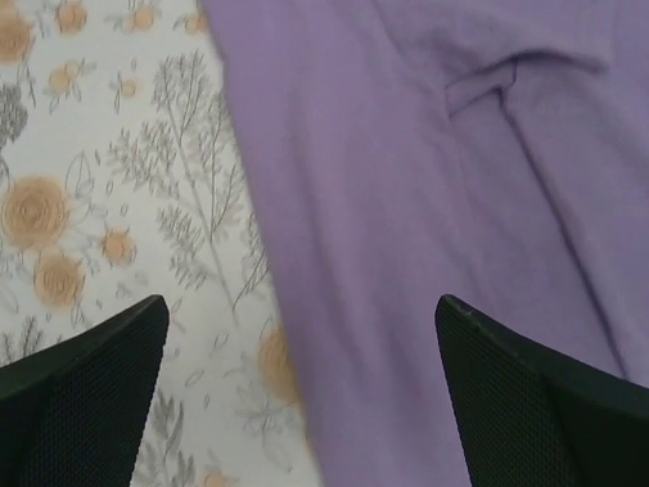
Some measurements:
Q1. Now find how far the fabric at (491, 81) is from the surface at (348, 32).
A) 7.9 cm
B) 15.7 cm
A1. A

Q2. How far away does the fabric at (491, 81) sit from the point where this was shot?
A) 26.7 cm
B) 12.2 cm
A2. A

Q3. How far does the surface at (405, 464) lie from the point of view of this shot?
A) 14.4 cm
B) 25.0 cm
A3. B

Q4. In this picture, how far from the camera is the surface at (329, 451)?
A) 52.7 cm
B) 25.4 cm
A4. B

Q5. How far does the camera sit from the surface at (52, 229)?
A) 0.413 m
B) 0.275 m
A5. B

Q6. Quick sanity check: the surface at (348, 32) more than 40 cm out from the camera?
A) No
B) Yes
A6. A

